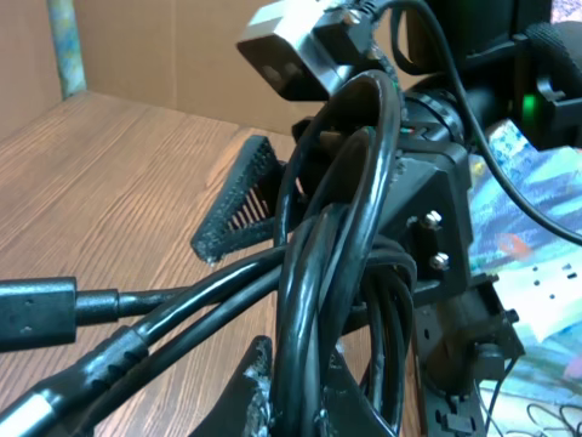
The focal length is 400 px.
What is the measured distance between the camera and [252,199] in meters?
0.24

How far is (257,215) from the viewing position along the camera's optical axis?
9.58 inches

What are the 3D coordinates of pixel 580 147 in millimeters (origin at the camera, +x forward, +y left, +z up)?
(221, -167, 41)

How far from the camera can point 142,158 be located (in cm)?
75.5

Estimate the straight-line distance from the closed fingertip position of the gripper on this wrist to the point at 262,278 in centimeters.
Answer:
2.2

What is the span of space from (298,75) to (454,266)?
0.11 meters

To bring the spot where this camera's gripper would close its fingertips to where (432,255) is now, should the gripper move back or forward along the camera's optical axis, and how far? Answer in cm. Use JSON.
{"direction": "forward", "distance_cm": 6.4}

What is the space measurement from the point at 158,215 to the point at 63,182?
176mm

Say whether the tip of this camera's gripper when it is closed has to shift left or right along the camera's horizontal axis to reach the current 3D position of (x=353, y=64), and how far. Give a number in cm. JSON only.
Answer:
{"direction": "right", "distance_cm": 2.5}

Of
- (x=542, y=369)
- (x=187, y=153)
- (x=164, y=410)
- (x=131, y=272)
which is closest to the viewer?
(x=164, y=410)

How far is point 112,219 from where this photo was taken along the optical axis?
62.1cm

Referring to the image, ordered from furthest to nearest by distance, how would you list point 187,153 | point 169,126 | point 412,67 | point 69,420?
point 169,126
point 187,153
point 412,67
point 69,420

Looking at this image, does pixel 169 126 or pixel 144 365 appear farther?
pixel 169 126

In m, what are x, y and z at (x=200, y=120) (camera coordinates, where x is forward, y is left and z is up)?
(0.897, 0.204, 0.221)

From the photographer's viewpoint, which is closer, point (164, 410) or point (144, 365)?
point (144, 365)

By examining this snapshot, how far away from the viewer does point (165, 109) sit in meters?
0.91

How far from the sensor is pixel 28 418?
0.253 ft

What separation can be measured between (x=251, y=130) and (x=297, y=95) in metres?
0.73

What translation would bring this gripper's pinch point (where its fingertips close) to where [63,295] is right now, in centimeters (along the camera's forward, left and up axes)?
(0.0, 5.6, 1.5)

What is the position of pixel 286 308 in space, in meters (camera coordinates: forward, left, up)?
(0.081, 0.001, -0.018)

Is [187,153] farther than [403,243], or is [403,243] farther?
[187,153]

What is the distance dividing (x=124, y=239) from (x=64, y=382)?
0.55 m

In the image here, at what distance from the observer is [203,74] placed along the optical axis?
85.2cm

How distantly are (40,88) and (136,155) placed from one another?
24.8 centimetres

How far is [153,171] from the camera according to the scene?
2.388 feet

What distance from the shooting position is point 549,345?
1.26m

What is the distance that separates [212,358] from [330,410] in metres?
0.44
